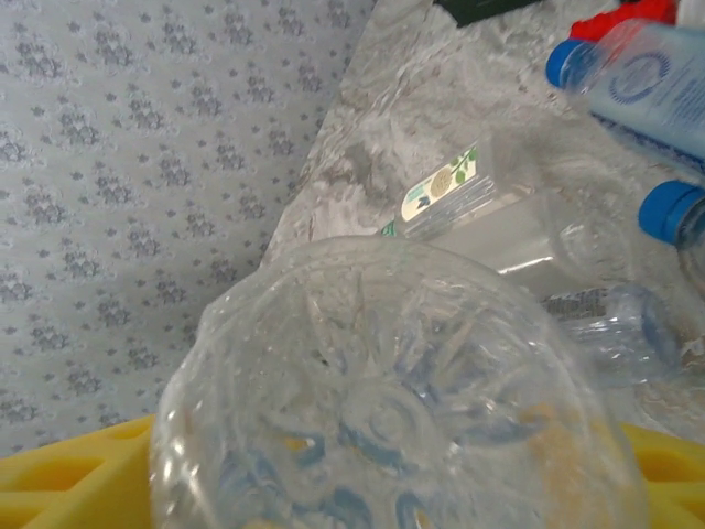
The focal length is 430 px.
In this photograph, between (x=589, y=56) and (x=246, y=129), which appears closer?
(x=589, y=56)

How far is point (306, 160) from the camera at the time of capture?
67.3 centimetres

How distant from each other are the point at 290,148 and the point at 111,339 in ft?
1.344

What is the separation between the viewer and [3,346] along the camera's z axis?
580 mm

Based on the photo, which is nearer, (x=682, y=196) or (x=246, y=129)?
(x=682, y=196)

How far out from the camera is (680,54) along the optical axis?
0.212 meters

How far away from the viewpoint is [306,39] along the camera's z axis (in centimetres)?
68.4

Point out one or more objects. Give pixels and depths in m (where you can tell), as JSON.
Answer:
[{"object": "wall", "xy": [132, 164], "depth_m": 0.606}, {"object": "clear bottle", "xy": [384, 408]}]

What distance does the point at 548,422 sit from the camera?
0.257 ft

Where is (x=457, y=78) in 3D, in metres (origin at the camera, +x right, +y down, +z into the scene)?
(0.107, -0.192, 0.441)

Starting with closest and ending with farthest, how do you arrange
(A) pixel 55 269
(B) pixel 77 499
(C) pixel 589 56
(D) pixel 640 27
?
1. (B) pixel 77 499
2. (D) pixel 640 27
3. (C) pixel 589 56
4. (A) pixel 55 269

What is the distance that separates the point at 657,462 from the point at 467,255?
21.3 centimetres

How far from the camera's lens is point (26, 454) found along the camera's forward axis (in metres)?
0.071

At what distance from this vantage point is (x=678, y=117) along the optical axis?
8.05 inches

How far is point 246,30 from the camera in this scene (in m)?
0.636

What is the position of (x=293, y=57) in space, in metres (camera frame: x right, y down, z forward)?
(-0.096, -0.330, 0.681)

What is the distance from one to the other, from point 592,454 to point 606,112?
0.233 metres

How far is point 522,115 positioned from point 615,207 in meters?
0.126
